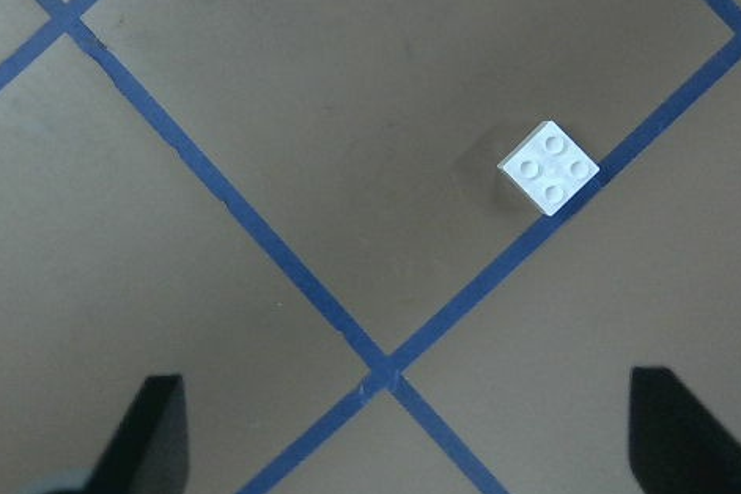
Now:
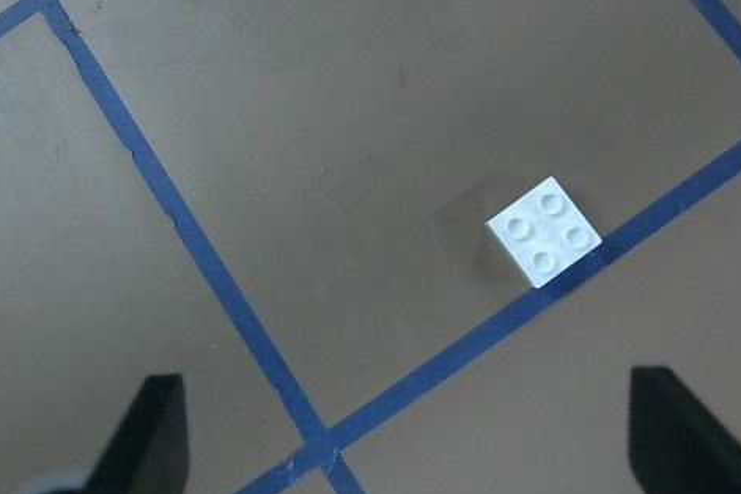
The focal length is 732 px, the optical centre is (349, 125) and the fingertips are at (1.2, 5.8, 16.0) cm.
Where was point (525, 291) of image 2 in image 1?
[539, 217]
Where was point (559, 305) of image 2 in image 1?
[568, 225]
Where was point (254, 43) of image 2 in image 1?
[270, 35]
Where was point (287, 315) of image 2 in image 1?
[338, 268]
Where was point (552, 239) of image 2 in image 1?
[558, 174]
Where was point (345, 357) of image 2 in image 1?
[394, 296]
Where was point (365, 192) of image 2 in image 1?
[391, 155]
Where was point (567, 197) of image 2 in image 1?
[566, 136]
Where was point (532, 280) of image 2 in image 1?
[545, 210]
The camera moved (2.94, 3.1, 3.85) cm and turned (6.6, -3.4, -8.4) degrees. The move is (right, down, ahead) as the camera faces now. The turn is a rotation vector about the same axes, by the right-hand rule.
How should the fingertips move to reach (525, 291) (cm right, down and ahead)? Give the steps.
Same point in image 1: (539, 217)
Lens distortion: small
Corrected for the turn = (539, 217) rotated by (-6.6, 3.4, 8.4) degrees = (569, 338)
Parallax in y = 338 − 291 = 47 px
Pixels from centre = 338 − 125 = 213 px
Depth = (focal length × move down − pixels from centre × move ahead) / parallax = (732 × 3.1 − 213 × 3.85) / 47 = (2269.2 − 820.05) / 47 = 1449.15 / 47 = 30.8 cm
Right of the camera = (x − centre x) × depth / focal length = (525 − 349) × 30.8 / 732 = 7.4 cm
Down from the camera = (y − centre y) × depth / focal length = (291 − 125) × 30.8 / 732 = 7.0 cm
From the fingertips = (right, down, depth) − fingertips = (7.4, 7.0, 30.8) − (1.2, 5.8, 16.0) = (6.2, 1.2, 14.8) cm
Between the fingers? no
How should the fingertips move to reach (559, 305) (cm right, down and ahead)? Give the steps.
Same point in image 1: (568, 225)
Lens distortion: small
Corrected for the turn = (568, 225) rotated by (-6.6, 3.4, 8.4) degrees = (598, 351)
Parallax in y = 351 − 305 = 46 px
Pixels from centre = 351 − 125 = 226 px
Depth = (focal length × move down − pixels from centre × move ahead) / parallax = (732 × 3.1 − 226 × 3.85) / 46 = (2269.2 − 870.1) / 46 = 1399.1 / 46 = 30.4 cm
Right of the camera = (x − centre x) × depth / focal length = (559 − 349) × 30.4 / 732 = 8.7 cm
Down from the camera = (y − centre y) × depth / focal length = (305 − 125) × 30.4 / 732 = 7.5 cm
From the fingertips = (right, down, depth) − fingertips = (8.7, 7.5, 30.4) − (1.2, 5.8, 16.0) = (7.5, 1.7, 14.4) cm
Between the fingers? no
